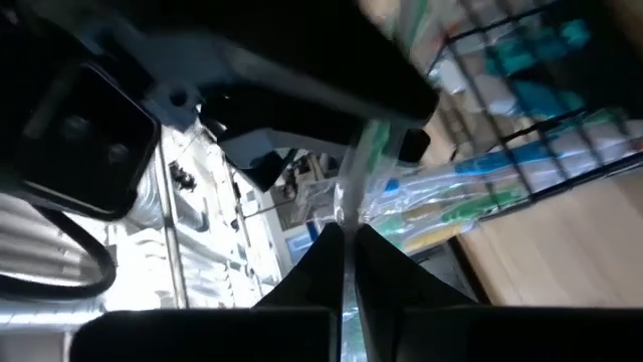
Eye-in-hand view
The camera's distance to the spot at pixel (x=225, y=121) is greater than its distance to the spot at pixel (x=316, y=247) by 5.5 centimeters.
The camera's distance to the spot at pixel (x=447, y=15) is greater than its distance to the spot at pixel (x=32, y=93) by 11.1 centimeters.
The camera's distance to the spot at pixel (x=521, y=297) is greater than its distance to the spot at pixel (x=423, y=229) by 17.6 centimeters.
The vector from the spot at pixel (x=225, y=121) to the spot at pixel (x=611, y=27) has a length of 23.6 centimeters.
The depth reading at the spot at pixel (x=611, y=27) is 19.7 centimeters.
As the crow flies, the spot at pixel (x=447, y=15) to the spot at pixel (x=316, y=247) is 19.7 centimeters.
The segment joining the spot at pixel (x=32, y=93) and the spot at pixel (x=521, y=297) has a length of 50.6 centimeters.
